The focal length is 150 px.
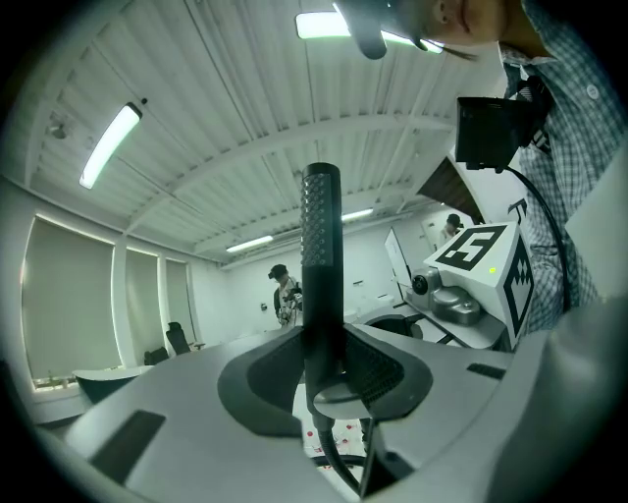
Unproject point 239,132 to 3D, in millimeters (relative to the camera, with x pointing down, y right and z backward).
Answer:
(-1289, -854, -1236)

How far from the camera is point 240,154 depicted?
4.484 ft

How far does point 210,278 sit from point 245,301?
1262 millimetres

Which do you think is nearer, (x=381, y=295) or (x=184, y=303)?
(x=184, y=303)

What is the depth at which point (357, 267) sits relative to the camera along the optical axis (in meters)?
4.266

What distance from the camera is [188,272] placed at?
3007 mm

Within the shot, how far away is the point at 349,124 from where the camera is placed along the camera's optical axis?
1.352 m

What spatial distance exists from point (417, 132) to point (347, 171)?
1.307 m

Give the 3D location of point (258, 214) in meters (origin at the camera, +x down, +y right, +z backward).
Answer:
(-0.758, -1.253, -2.909)

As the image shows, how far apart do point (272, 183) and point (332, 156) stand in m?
1.014

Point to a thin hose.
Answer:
(328,447)

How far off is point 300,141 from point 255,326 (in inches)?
186.11

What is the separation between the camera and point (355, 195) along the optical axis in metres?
3.050

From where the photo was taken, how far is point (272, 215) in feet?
10.152

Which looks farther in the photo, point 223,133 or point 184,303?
point 184,303

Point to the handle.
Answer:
(322,265)

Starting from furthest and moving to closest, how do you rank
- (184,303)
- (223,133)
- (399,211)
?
(399,211) > (184,303) > (223,133)

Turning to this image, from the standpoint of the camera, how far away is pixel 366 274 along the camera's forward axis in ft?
13.834

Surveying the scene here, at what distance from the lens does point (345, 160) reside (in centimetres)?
210.7
